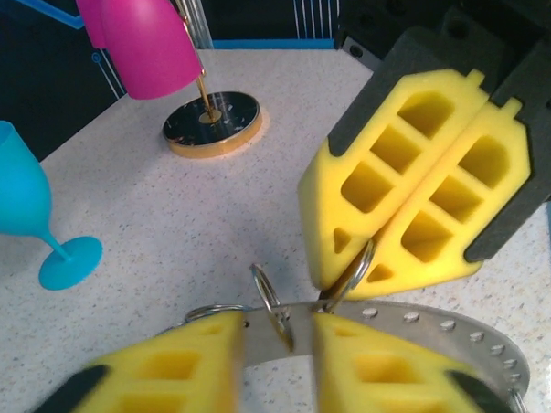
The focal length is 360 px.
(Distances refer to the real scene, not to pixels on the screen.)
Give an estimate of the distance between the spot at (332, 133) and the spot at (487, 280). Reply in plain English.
approx 28.9 cm
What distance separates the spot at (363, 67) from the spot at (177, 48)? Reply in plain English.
About 38.0 cm, straight-line.
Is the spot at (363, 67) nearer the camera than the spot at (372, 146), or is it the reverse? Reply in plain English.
Going with the spot at (372, 146).
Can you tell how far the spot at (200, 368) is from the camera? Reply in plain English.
Around 6.6 cm.
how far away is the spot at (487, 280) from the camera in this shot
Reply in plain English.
30.8 cm from the camera.
